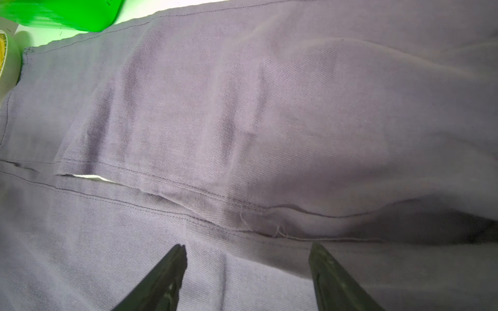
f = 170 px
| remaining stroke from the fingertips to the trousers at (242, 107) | 4.4 in |
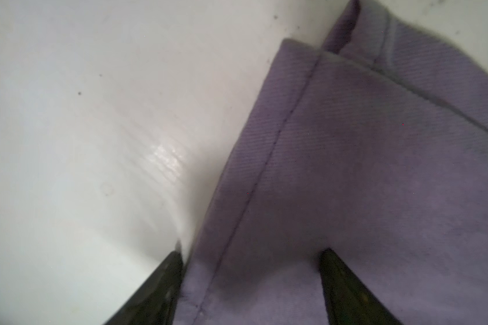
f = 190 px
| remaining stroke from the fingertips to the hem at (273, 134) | 0.3 in |
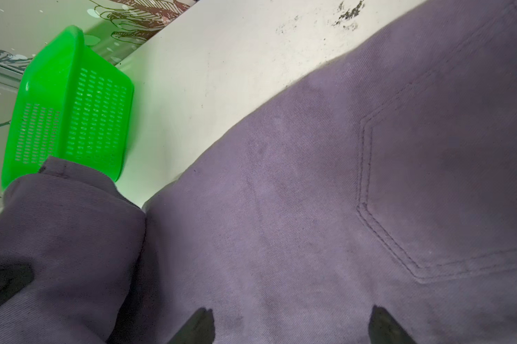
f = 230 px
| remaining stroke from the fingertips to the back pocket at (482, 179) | 2.8 in |
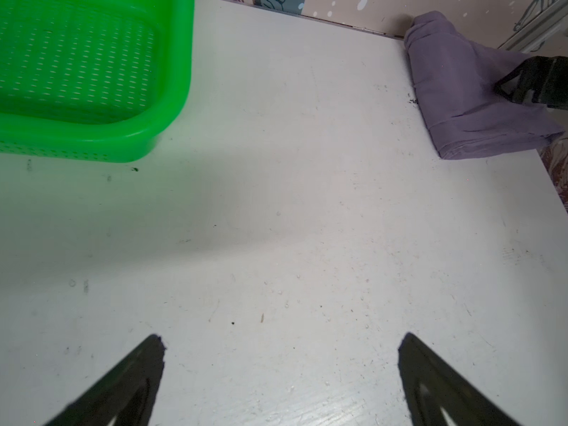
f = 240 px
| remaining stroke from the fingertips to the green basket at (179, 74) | 5.7 in |
